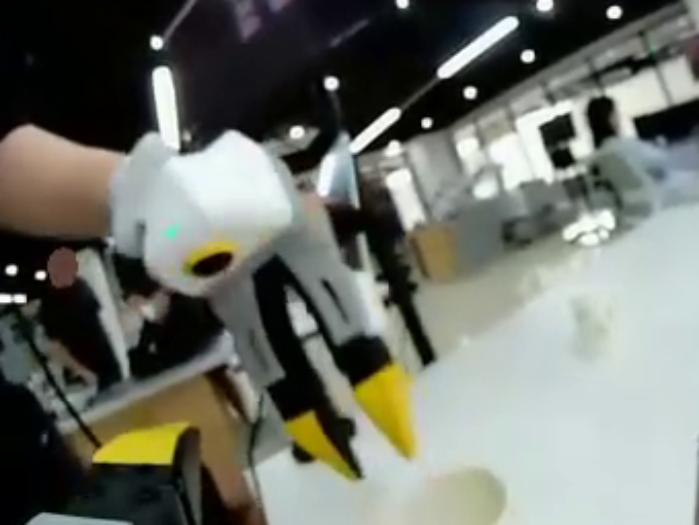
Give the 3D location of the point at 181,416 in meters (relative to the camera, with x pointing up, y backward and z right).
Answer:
(-0.653, -1.709, -0.747)

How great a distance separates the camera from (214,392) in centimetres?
178.2

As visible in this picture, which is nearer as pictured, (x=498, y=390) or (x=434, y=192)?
(x=498, y=390)

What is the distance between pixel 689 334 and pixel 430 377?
0.38 meters

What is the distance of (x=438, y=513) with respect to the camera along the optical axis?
7.52 inches

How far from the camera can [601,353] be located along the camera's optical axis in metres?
0.45

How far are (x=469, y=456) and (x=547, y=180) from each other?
16.360 feet

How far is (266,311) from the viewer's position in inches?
9.35

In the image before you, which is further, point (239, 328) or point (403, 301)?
point (403, 301)

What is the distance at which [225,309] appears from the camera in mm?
244

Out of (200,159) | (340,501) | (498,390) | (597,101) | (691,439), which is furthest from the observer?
(597,101)

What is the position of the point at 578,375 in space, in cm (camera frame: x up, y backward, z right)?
(-13.3, -43.6, 25.5)

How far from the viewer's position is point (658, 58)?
392.6 centimetres

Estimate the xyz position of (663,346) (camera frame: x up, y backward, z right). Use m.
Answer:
(-0.101, -0.391, 0.344)

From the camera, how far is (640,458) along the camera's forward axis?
0.26 metres

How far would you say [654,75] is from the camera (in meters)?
4.03

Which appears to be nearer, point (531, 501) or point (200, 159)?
point (200, 159)

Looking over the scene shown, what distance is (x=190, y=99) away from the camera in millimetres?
894

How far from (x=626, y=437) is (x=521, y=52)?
553.1 centimetres

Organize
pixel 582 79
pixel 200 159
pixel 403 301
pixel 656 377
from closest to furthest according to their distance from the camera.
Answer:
pixel 200 159 → pixel 656 377 → pixel 403 301 → pixel 582 79

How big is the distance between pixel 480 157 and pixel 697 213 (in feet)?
14.66

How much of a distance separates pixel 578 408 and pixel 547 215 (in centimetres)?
488.4

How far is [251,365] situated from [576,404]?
328 mm
